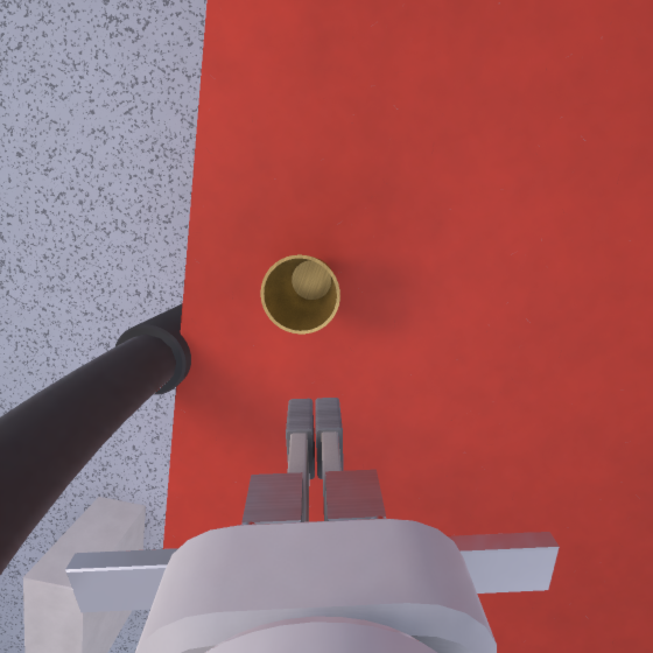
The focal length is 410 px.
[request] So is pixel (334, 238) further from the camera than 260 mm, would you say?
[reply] yes
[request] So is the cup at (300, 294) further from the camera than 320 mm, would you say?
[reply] yes
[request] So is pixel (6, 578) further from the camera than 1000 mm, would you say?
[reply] yes
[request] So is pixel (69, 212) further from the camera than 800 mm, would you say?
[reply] yes
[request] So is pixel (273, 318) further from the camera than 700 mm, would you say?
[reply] no
